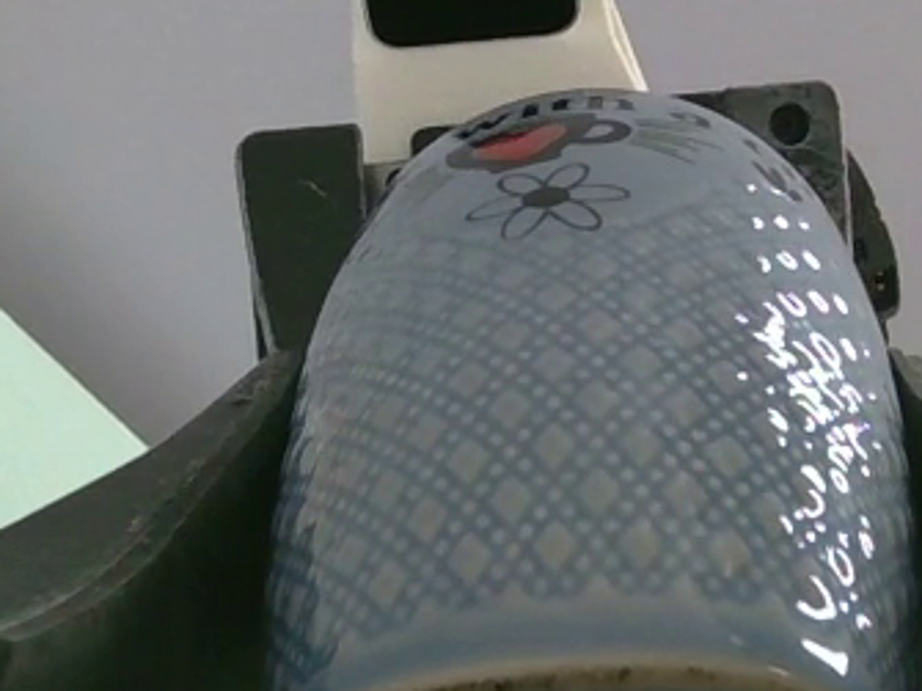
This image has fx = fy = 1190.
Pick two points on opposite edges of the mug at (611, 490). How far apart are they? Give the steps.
Physical size ≈ 5.5 cm
Endpoints: (282, 490), (909, 490)
Size in pixels = 909 - 282 = 627 px
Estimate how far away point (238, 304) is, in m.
0.727
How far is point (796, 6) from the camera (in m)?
0.723
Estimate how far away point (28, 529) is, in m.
0.090
